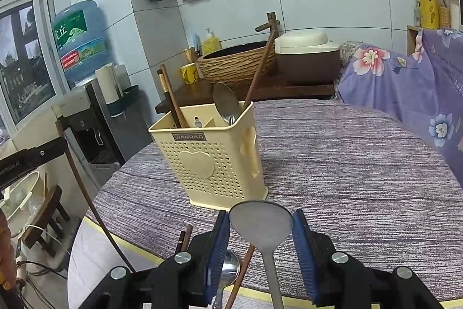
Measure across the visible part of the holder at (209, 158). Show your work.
Real size ~ 16.8 cm
Edges: (198, 105), (216, 209)
Apparent size = sqrt((216 - 198)**2 + (209 - 105)**2) = 106 px
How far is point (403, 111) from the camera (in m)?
0.63
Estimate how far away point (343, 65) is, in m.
0.73
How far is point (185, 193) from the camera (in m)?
0.40
